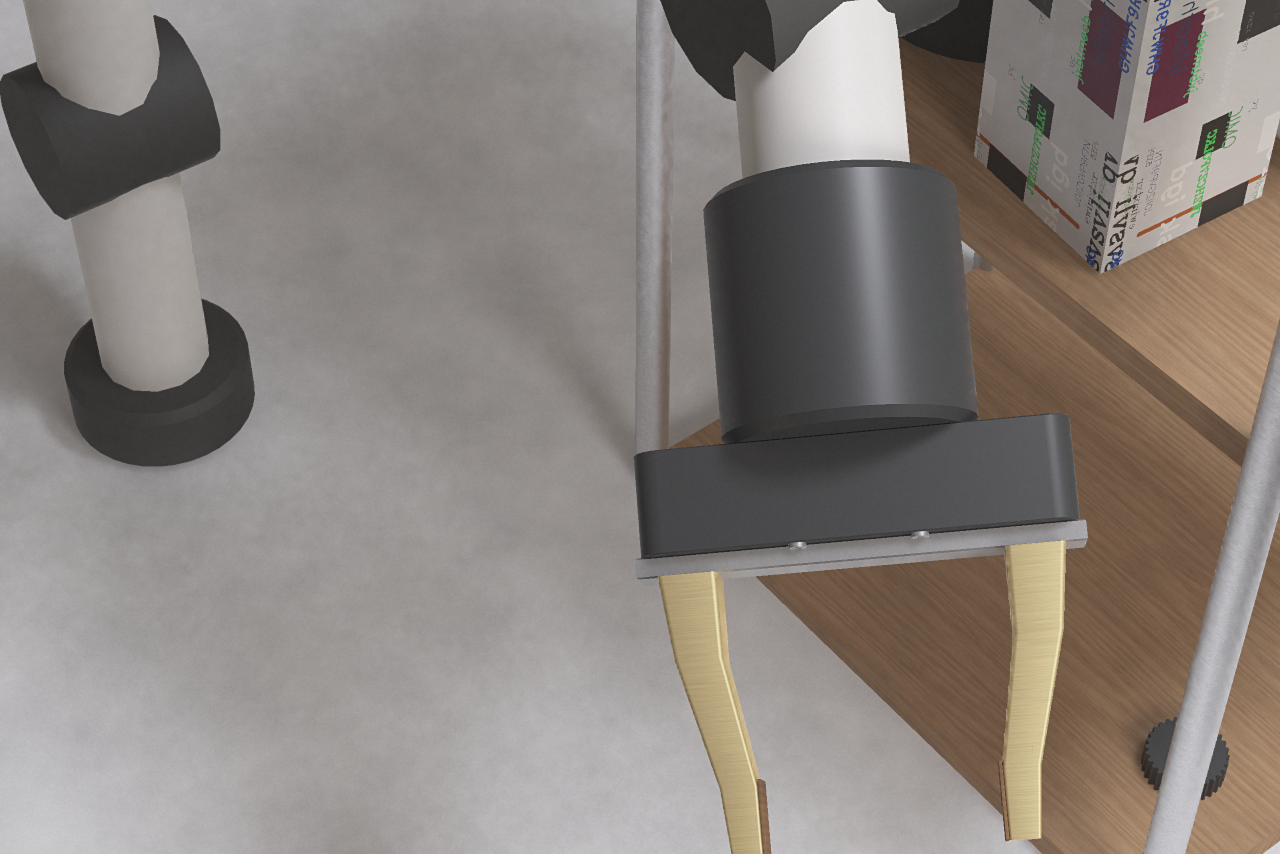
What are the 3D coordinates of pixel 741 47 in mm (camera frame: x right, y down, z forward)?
(29, -108, 768)

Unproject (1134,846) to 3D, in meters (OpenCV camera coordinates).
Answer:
(0.196, 0.166, 1.064)

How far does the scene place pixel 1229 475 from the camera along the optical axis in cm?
119.5

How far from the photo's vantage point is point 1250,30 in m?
0.842

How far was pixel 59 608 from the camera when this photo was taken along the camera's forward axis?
3.806 feet

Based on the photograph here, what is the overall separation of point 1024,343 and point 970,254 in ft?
0.249

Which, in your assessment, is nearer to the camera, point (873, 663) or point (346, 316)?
point (873, 663)

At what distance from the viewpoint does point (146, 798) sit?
1.094 metres

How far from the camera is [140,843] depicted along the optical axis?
42.52 inches

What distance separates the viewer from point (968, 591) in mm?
1151

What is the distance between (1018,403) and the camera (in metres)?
1.224

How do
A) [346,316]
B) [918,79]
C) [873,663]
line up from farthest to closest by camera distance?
[346,316], [873,663], [918,79]

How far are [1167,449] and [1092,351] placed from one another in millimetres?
66

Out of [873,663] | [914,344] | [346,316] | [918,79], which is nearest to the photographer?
[914,344]

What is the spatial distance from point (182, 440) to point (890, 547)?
53.2cm

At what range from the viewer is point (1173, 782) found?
37.64 inches

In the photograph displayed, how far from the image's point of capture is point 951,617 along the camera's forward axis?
3.744 feet

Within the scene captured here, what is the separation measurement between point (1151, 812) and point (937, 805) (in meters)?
0.085

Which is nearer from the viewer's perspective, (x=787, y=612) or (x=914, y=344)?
(x=914, y=344)

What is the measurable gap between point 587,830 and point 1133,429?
1.049 ft

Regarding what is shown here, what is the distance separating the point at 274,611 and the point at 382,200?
26.0 cm

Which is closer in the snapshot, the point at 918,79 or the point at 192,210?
the point at 918,79

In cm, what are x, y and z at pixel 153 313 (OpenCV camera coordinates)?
(-21.1, -4.9, 116.3)
